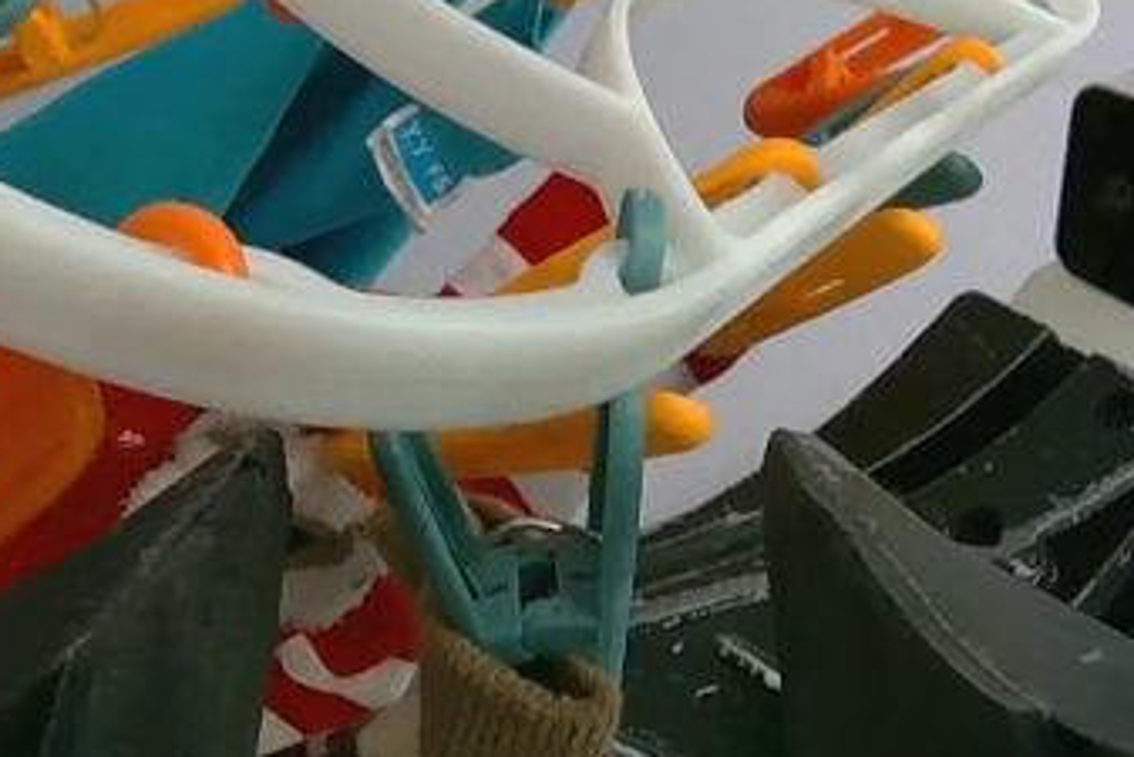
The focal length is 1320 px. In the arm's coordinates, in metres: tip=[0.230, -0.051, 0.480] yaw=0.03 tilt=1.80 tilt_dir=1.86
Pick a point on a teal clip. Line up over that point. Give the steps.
Teal clip: at (536, 587)
Going straight down, the gripper lands at: (520, 463)
Error right in the picture ≈ 0.018 m
Error up in the picture ≈ 0.005 m (measured parallel to the ground, though from here the point appears below the landing spot)
Picture right, in the arm's axes = (cos(yaw), sin(yaw)) = (cos(0.03), sin(0.03)) = (1.000, 0.030)
Picture up, in the arm's axes = (-sin(yaw), cos(yaw)) = (-0.030, 1.000)
Move = error right · picture right + error up · picture up = 0.018 · (1.000, 0.030) + 0.005 · (-0.030, 1.000) = (0.018, 0.006) m
New position = tip + move = (0.230, -0.051) + (0.018, 0.006) = (0.248, -0.045) m
Distance to move = √(0.018² + 0.006²) = 0.019 m
Lined up before the move (within 0.02 m)? 0.019 < 0.02, so yes
